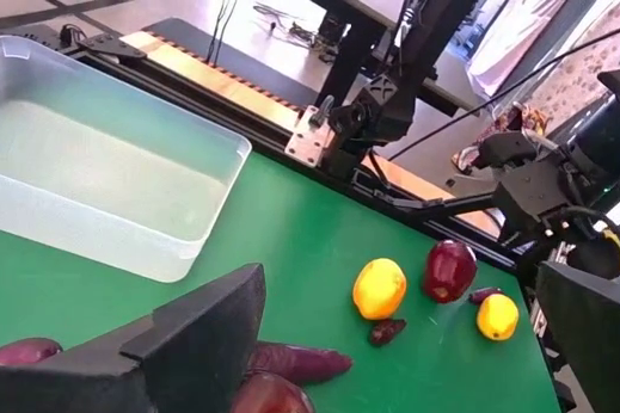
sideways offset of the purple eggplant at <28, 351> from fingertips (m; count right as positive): -0.225
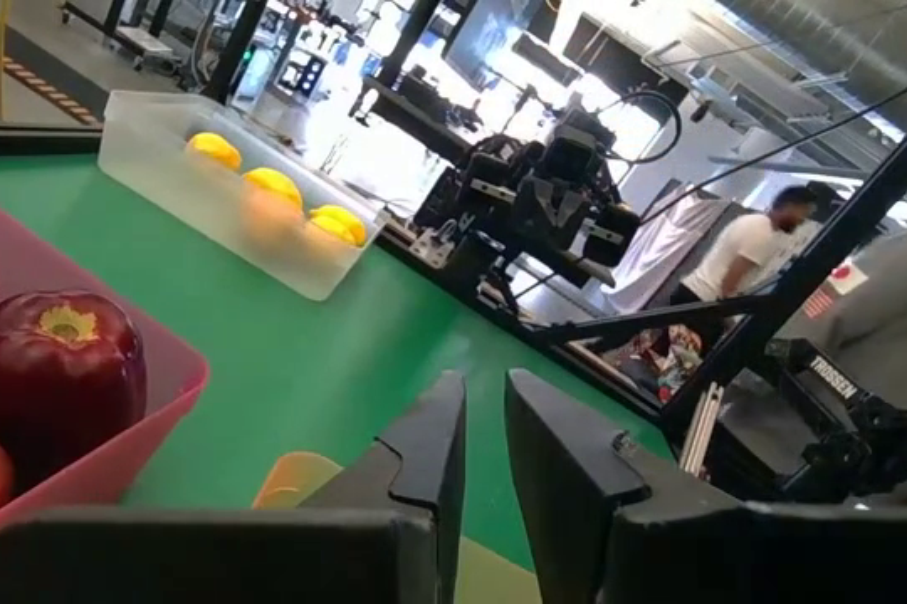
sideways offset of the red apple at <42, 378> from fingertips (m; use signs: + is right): -0.145
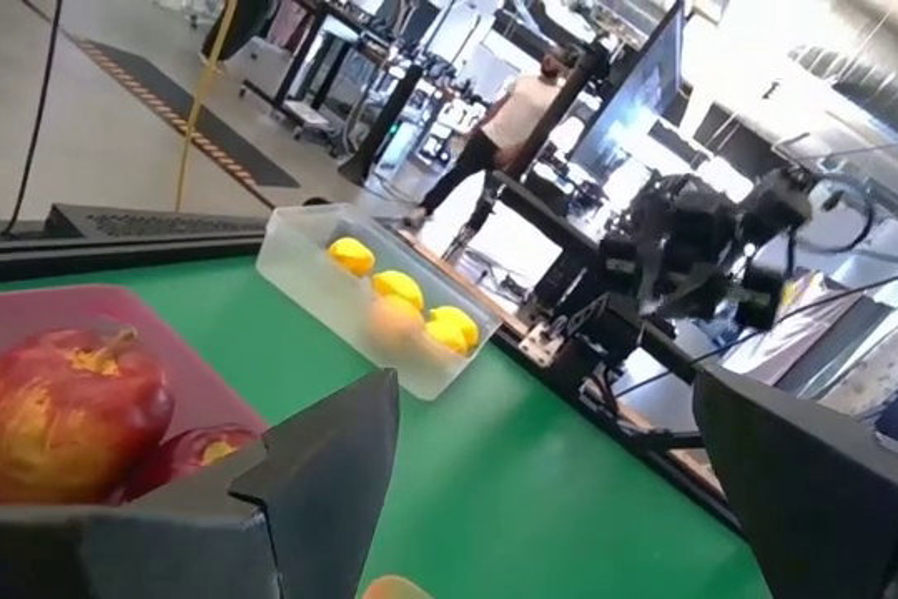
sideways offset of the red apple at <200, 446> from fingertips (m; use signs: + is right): -0.147
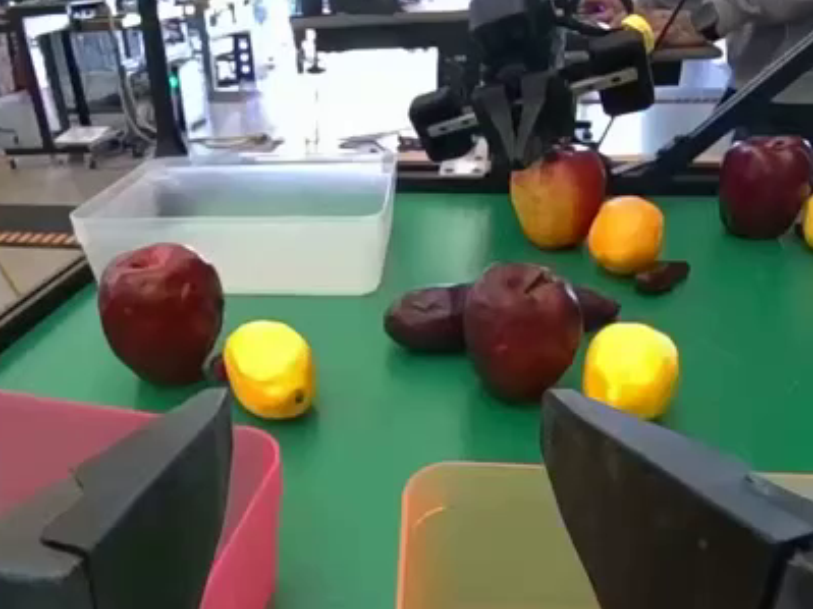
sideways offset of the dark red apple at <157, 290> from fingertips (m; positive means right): -0.112
